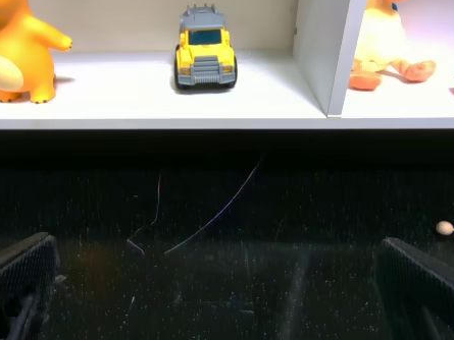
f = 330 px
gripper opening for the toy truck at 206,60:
5.4 cm
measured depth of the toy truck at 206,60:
31.8 cm
